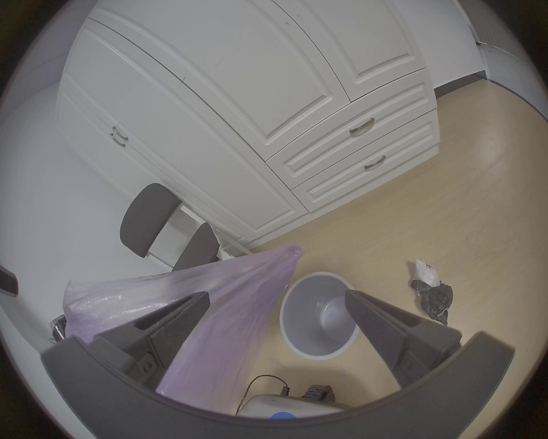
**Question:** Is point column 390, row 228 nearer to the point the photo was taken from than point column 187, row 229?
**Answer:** yes

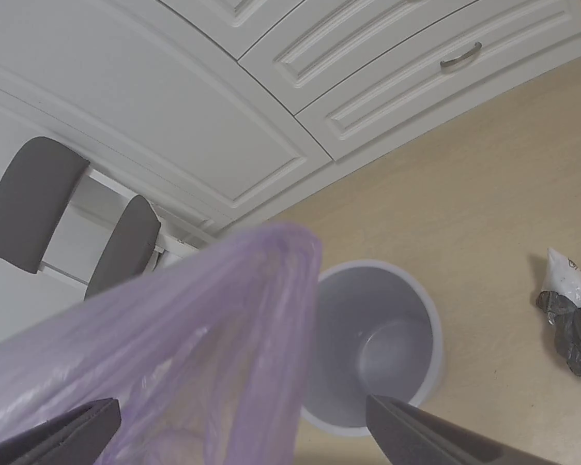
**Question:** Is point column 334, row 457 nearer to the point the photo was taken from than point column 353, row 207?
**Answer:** yes

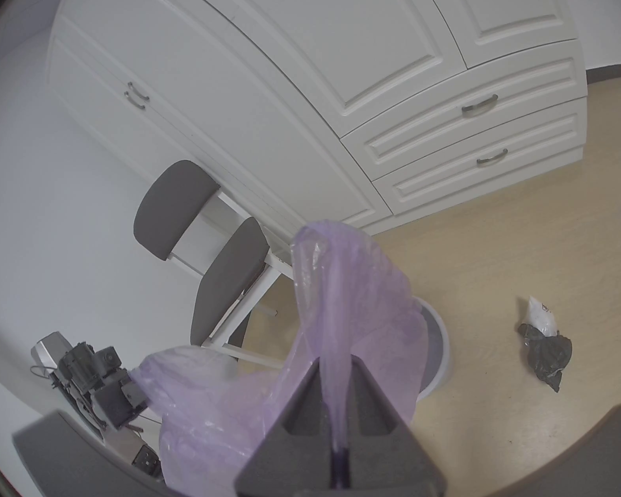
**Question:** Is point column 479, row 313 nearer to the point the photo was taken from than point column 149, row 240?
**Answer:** yes

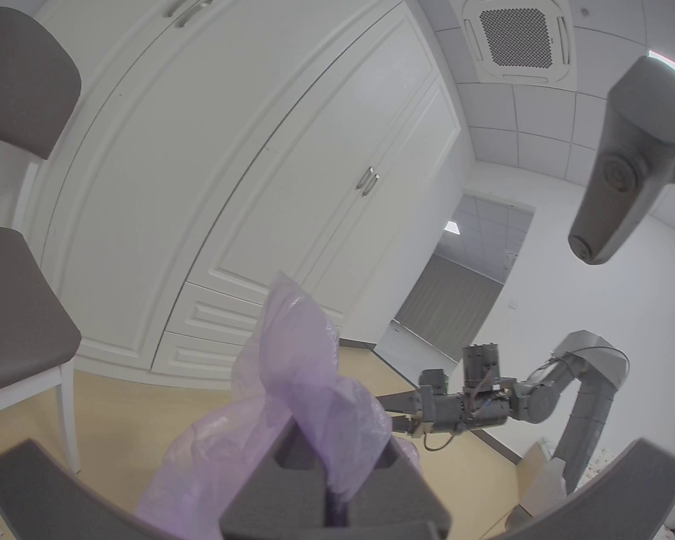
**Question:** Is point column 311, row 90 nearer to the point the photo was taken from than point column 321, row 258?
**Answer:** yes

